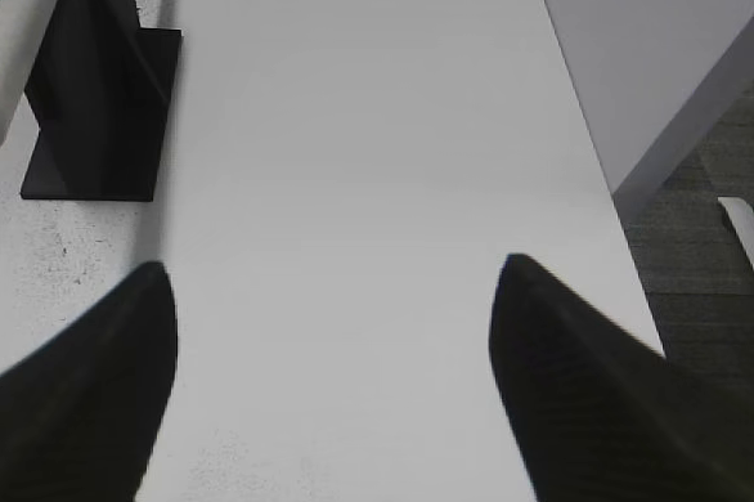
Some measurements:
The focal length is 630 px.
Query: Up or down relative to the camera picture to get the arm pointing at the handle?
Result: up
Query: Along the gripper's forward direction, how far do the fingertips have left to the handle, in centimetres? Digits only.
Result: 17.1
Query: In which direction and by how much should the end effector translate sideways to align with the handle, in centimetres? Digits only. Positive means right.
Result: -13.4
